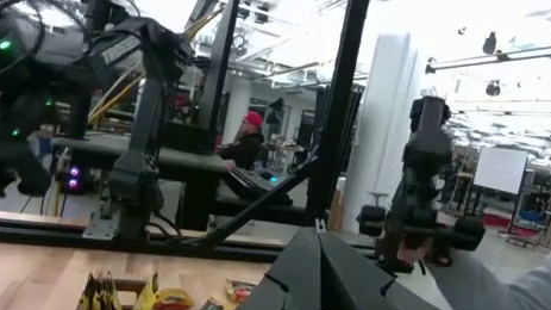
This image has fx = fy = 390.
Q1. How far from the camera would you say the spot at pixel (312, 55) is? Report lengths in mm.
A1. 4640 mm

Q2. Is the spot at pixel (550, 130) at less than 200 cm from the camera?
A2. no

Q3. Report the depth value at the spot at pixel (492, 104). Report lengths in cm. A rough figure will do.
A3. 440 cm

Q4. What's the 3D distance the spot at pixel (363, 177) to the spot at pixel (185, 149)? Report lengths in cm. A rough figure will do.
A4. 257 cm

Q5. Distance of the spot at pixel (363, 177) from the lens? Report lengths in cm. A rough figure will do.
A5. 351 cm

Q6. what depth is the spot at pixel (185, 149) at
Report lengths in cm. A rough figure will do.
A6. 119 cm

